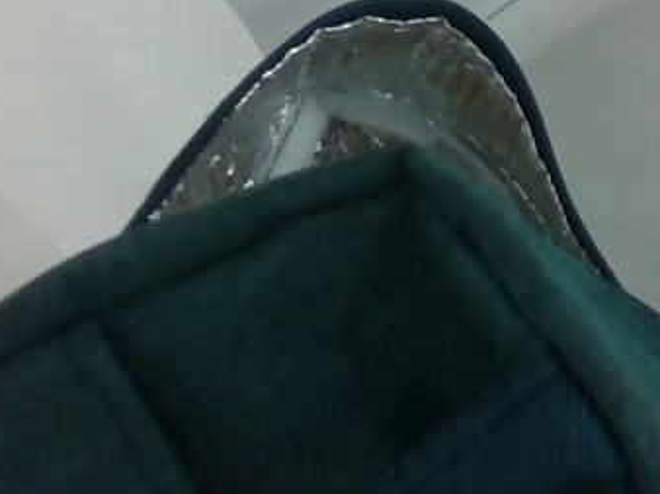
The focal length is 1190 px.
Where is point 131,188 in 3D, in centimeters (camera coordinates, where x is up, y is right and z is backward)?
(2.7, -9.0, -55.2)

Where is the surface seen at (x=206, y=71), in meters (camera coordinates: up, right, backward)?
(0.108, -0.076, -0.735)

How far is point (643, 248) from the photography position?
1.53m

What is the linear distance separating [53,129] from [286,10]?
41.8 centimetres

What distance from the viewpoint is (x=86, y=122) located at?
546 millimetres

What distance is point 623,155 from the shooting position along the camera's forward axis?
1.52 m

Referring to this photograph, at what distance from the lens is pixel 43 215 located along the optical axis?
0.47 meters

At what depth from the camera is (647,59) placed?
1.49 m

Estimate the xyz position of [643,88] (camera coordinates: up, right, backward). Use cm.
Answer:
(20.3, 40.2, -150.1)

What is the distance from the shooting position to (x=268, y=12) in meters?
0.89

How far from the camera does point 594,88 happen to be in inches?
59.51

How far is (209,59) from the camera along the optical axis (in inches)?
29.68

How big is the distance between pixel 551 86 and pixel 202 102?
2.967ft

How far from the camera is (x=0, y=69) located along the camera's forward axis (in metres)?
0.50

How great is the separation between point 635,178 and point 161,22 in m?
0.95
